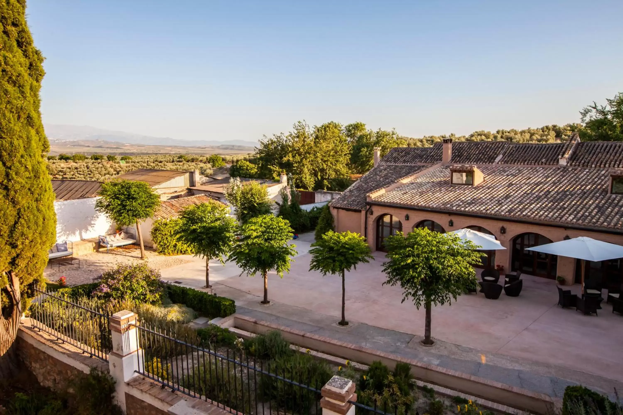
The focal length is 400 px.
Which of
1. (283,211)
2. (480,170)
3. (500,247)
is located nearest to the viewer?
(500,247)

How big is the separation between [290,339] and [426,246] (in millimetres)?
4453

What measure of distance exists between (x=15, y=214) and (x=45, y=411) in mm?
4578

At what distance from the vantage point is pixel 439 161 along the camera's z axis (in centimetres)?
2619

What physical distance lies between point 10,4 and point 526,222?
1806 centimetres

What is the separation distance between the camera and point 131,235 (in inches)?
902

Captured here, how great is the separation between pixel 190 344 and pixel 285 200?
19.2 meters

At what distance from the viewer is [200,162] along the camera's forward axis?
78.8 metres

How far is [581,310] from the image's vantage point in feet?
43.2

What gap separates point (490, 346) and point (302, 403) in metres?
6.14

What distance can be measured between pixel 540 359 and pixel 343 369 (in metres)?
5.33

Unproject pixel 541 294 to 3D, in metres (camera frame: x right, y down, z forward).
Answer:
(8.65, 3.27, 15.14)

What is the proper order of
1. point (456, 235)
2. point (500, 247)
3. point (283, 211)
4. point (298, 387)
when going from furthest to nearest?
point (283, 211) > point (500, 247) > point (456, 235) > point (298, 387)

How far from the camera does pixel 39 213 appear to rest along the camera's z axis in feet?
33.3

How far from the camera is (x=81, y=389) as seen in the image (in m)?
8.36

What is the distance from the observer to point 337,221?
23859 millimetres

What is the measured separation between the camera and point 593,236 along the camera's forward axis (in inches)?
585

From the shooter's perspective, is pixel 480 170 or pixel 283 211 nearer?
pixel 480 170

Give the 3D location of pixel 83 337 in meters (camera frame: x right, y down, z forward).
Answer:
(-5.59, 3.19, 9.86)

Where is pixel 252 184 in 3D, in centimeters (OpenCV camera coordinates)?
(-384, -146, 2612)

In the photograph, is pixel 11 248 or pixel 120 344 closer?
pixel 120 344

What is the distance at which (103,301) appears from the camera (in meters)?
12.1

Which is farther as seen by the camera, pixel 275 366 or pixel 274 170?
pixel 274 170
